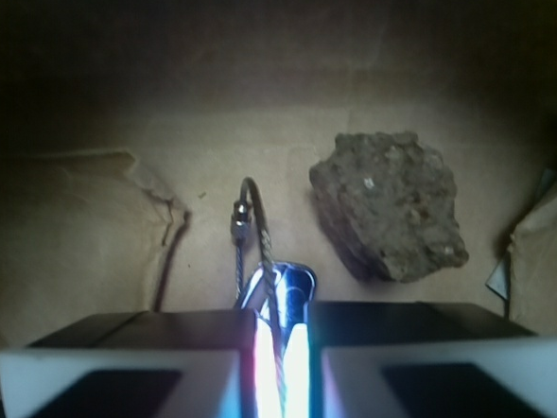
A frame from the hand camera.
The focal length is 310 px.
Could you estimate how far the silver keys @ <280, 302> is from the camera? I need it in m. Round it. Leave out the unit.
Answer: 0.08
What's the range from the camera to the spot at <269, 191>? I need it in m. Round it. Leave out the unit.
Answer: 0.09
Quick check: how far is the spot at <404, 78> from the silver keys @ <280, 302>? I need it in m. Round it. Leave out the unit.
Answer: 0.07
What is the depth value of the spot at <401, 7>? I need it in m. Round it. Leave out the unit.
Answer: 0.08
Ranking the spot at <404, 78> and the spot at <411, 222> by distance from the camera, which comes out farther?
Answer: spot at <404, 78>
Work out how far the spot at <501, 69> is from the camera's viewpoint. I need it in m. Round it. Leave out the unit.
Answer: 0.09
